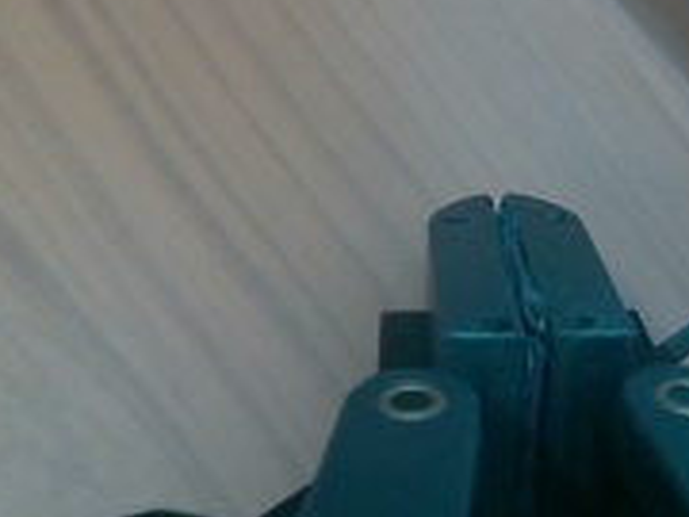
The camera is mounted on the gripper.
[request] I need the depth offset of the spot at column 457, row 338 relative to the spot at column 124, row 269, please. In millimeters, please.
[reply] -47 millimetres
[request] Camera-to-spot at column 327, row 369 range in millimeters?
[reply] 115 millimetres
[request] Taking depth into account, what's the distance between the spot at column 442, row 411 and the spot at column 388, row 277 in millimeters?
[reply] 51 millimetres
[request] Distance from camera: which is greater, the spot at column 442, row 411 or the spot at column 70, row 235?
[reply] The spot at column 70, row 235
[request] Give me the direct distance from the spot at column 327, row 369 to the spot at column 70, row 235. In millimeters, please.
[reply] 42 millimetres
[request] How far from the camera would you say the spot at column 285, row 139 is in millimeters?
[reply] 125 millimetres
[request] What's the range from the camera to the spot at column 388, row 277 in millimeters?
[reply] 118 millimetres
